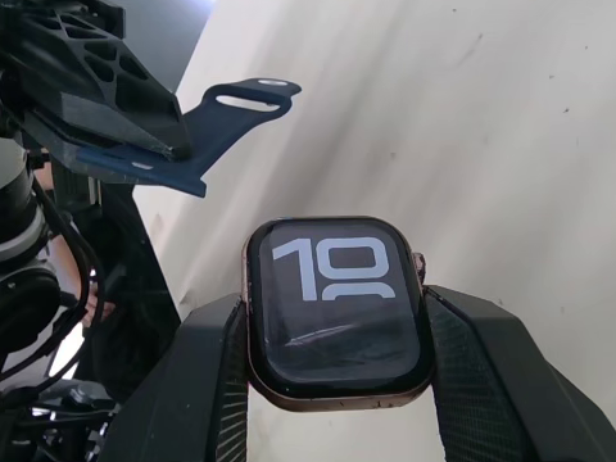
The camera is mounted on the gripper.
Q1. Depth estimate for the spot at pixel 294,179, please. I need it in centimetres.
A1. It's about 30.8 centimetres away.

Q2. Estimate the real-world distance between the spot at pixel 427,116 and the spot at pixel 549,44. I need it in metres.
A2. I'd say 0.056 metres.

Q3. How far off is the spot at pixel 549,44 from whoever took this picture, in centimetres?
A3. Maybe 18.8 centimetres.

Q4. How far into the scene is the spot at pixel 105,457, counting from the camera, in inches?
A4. 2.3 inches.

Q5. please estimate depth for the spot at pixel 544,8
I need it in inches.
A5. 7.7 inches or so.

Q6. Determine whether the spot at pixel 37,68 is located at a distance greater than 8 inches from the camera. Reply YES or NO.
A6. NO.

